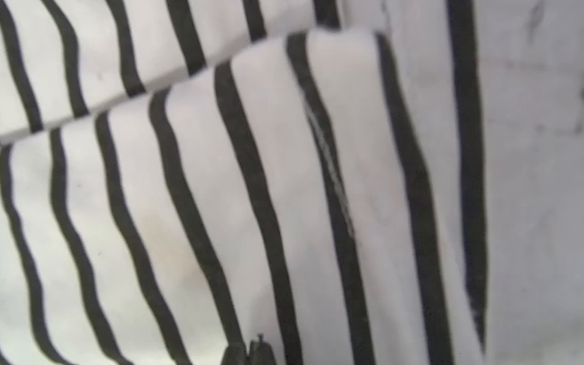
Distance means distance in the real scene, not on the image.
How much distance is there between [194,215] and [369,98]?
0.179 feet

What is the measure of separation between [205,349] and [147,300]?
2.3 centimetres

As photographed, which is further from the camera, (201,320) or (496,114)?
(201,320)

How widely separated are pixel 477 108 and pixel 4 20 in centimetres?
12.4

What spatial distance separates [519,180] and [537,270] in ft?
0.072

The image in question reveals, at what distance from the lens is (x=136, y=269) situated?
0.348ft

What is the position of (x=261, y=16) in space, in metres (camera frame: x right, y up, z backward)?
(-0.008, 0.038, -0.084)

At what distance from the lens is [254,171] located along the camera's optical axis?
9.4 centimetres

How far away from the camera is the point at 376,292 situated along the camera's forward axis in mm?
101

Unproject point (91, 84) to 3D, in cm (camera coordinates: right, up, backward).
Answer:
(-5.6, 2.5, -9.1)

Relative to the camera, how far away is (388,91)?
0.086m

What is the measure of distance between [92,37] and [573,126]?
0.381 ft

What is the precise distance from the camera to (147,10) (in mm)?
85

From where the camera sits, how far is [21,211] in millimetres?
101

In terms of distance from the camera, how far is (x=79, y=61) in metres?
0.089

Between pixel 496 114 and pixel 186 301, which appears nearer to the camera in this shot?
pixel 496 114

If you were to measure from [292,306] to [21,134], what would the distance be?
0.093 m

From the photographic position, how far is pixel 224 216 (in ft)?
0.325

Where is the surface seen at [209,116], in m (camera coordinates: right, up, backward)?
(-0.021, 0.016, -0.089)

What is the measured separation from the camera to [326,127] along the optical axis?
8.9 centimetres
